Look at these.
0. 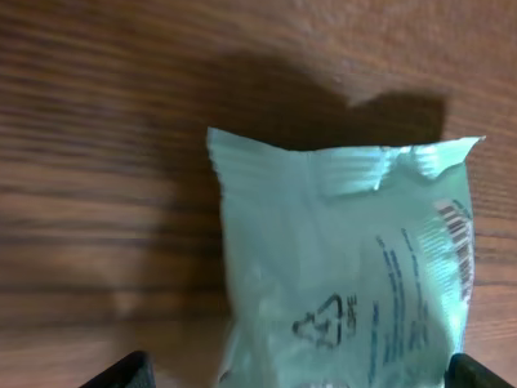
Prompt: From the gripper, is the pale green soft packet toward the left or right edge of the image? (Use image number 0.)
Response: right

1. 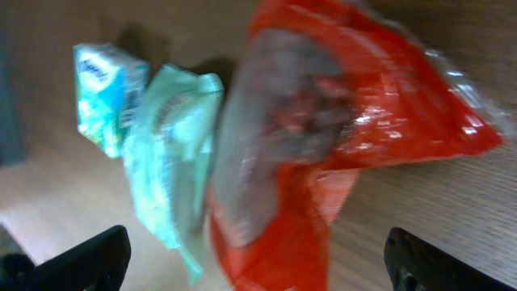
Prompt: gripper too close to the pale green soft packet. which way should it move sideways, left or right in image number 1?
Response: right

